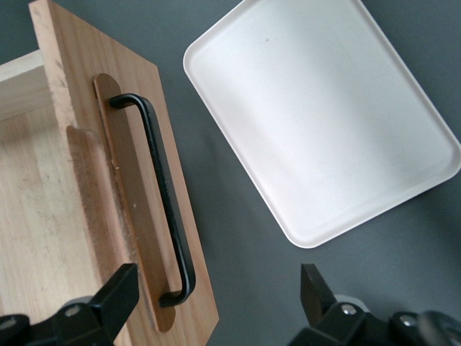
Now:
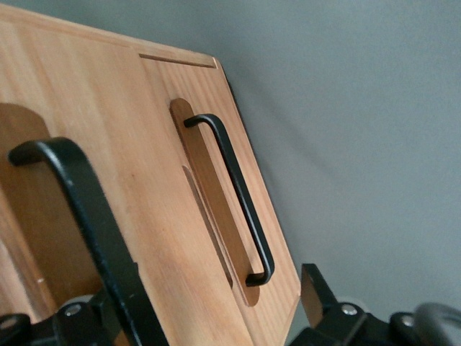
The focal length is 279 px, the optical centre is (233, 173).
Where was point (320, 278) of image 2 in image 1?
on the gripper
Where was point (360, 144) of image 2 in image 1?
hidden
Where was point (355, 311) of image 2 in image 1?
on the gripper
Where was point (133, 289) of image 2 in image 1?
on the gripper
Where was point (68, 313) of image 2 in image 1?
on the gripper
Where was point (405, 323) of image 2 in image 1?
on the gripper
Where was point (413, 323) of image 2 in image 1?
on the gripper
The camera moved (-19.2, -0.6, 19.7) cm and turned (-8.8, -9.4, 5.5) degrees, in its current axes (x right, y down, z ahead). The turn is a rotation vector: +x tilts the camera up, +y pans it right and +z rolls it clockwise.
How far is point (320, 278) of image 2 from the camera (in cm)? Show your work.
In image 1: it moves with the camera, so can't triangulate
Estimated depth: about 12.0 cm
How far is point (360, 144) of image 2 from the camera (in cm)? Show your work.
In image 1: hidden, so can't triangulate
Estimated depth: about 32.1 cm
